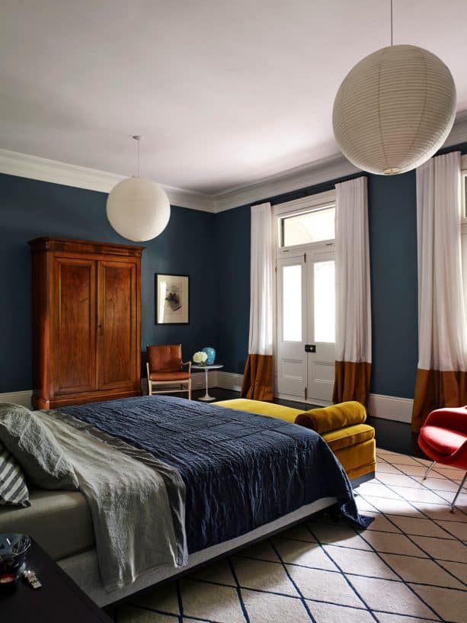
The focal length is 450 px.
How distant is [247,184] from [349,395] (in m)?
3.41

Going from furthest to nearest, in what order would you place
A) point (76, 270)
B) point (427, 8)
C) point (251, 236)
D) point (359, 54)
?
point (251, 236)
point (76, 270)
point (359, 54)
point (427, 8)

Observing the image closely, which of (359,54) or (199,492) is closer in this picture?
(199,492)

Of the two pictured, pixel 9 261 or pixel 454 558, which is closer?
pixel 454 558

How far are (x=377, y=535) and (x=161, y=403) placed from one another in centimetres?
176

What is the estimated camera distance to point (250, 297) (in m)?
6.93

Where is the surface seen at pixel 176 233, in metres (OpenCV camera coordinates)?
(-0.89, -1.21, 7.08)

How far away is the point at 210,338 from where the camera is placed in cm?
749

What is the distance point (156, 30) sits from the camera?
3117mm

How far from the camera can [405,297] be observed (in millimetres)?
5000

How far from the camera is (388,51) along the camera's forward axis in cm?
197

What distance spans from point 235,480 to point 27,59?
3388 millimetres

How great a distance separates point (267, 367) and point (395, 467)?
9.91 feet

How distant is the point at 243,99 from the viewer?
4.12 m

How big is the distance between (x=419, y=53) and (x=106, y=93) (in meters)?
2.88

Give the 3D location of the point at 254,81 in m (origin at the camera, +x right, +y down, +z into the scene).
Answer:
(0.17, -1.93, 3.80)

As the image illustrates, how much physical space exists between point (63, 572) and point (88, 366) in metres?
4.26

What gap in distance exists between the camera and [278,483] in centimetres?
234

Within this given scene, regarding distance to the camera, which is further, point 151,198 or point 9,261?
point 9,261

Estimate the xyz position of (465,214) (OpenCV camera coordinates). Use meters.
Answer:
(2.33, -0.97, 4.55)

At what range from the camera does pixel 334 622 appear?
71.7 inches

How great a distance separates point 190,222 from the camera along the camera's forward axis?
727cm

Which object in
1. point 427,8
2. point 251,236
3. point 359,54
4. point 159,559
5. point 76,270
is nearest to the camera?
point 159,559
